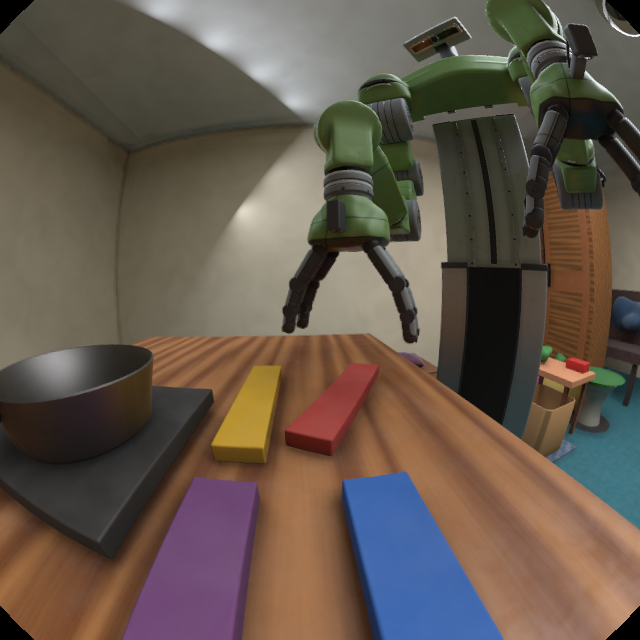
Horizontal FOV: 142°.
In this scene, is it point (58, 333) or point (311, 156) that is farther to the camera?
point (311, 156)

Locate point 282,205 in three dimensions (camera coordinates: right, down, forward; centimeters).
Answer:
(-36.0, -109.9, 229.9)

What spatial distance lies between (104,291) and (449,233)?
2.975 meters

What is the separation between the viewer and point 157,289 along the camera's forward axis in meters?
2.297

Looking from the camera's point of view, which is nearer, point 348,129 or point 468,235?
point 348,129

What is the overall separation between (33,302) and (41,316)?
140 millimetres

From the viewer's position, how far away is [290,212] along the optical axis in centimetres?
231.4

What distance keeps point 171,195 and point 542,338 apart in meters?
3.020

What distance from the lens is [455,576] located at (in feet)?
0.203

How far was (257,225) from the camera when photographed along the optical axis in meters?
2.306

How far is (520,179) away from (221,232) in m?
2.406

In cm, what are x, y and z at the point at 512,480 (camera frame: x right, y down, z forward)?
(14.6, 12.2, 13.1)

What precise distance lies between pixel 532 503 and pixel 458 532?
6.3 centimetres

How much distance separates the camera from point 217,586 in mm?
62

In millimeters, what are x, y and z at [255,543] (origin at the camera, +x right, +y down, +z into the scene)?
(-37, 127, 105)

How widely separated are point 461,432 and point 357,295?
2290 millimetres

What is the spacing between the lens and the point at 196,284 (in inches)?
91.67

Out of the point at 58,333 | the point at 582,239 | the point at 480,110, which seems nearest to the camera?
the point at 582,239

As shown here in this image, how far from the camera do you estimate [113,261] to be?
85.13 inches

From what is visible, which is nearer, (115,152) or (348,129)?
(348,129)

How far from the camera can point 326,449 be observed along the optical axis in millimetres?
196

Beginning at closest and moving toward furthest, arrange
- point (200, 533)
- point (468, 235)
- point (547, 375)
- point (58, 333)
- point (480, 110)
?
point (200, 533), point (468, 235), point (547, 375), point (58, 333), point (480, 110)

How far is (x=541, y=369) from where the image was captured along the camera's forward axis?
119.5 centimetres
